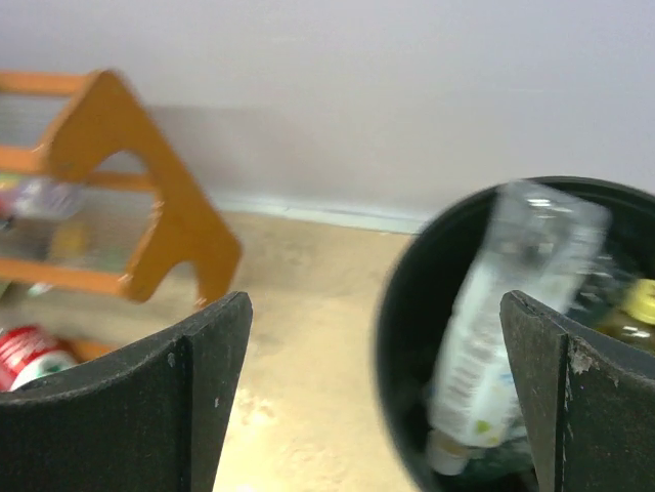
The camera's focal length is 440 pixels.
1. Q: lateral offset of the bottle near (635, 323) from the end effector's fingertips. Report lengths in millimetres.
My estimate is 182 mm right.
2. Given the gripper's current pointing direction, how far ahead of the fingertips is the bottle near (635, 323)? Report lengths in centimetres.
That'd be 7.3 cm.
